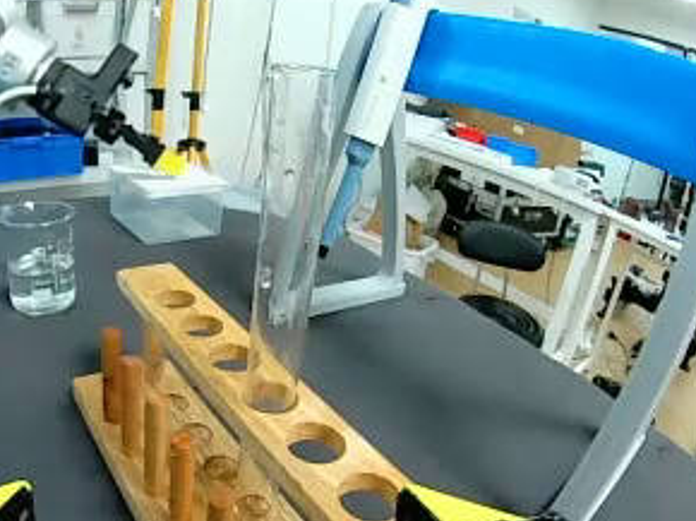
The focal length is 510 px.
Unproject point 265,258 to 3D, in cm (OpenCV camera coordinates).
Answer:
(-2.7, -0.1, 16.6)

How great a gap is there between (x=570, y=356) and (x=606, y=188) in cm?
407.5

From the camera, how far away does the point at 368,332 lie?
0.436 meters

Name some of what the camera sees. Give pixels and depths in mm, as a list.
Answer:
- rack (234, 476): 238 mm
- tube (286, 234): 161 mm

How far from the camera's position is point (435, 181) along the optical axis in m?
3.416

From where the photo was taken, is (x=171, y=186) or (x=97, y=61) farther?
(x=97, y=61)

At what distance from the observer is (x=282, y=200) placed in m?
0.157

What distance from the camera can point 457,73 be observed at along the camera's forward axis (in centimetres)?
32.0

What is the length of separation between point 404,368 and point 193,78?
1862 mm

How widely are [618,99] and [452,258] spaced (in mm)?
2386

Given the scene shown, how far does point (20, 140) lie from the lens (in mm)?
1386

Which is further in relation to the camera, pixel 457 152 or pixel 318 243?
pixel 457 152

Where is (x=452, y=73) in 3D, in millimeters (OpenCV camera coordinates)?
(75, -125, 322)

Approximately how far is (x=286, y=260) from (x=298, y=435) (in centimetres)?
6.6

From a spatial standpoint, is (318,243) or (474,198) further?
(474,198)

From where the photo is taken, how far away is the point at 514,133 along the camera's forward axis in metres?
3.065

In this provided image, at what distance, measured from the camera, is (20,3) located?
48.16 inches

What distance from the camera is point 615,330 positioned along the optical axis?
8.800 feet
